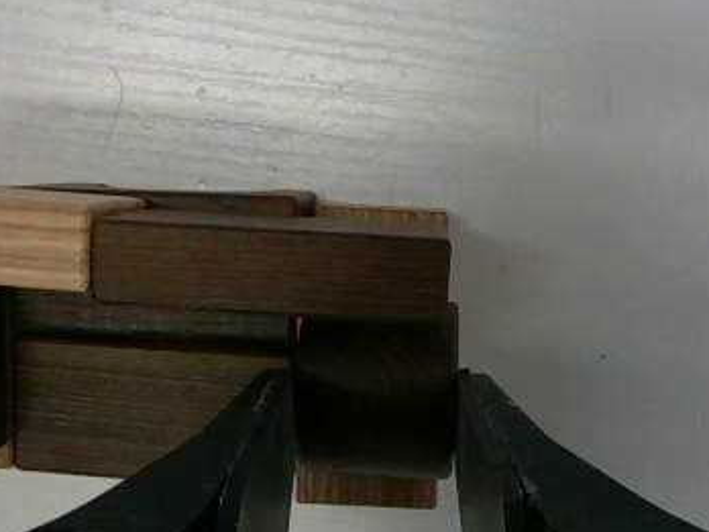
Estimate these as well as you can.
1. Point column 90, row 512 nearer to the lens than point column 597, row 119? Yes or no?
Yes
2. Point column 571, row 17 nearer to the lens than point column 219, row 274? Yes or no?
No
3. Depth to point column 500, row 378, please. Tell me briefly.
The depth of point column 500, row 378 is 7.5 inches.
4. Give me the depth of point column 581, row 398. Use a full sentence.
Seen from the camera, point column 581, row 398 lies at a depth of 7.5 inches.
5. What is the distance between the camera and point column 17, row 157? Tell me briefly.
Point column 17, row 157 is at a depth of 7.6 inches.
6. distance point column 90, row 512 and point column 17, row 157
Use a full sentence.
In the real scene, point column 90, row 512 and point column 17, row 157 are separated by 5.2 inches, point to point.
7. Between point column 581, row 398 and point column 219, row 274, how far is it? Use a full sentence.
Measured in 3D, the distance from point column 219, row 274 to point column 581, row 398 is 3.9 inches.
